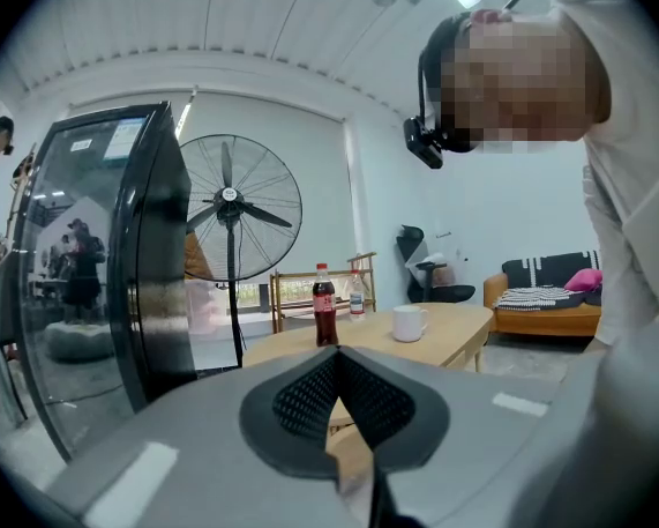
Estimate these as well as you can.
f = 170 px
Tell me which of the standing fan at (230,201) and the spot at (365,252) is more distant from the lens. spot at (365,252)
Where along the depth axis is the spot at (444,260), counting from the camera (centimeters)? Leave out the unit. 135.1
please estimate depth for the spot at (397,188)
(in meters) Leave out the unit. 1.828
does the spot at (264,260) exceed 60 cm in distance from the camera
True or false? true
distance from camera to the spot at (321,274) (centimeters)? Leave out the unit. 46.0
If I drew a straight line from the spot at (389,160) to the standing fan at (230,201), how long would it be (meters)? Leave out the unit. 1.889
